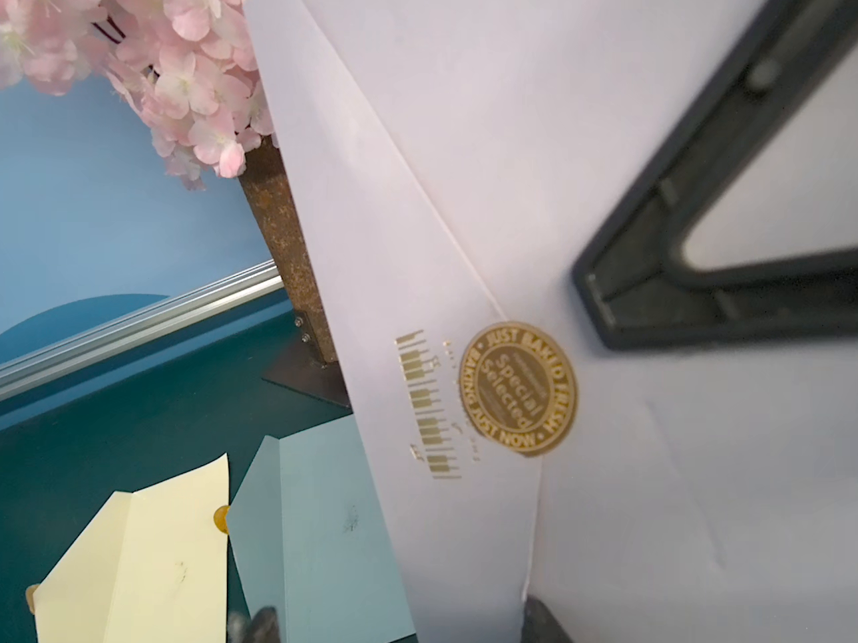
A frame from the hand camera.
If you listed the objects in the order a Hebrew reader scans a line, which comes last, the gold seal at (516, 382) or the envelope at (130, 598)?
the envelope
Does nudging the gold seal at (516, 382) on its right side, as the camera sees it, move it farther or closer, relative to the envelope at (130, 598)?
closer
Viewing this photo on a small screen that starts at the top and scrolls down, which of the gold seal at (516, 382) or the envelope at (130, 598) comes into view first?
the gold seal
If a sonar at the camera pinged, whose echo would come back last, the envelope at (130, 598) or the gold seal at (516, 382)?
the envelope
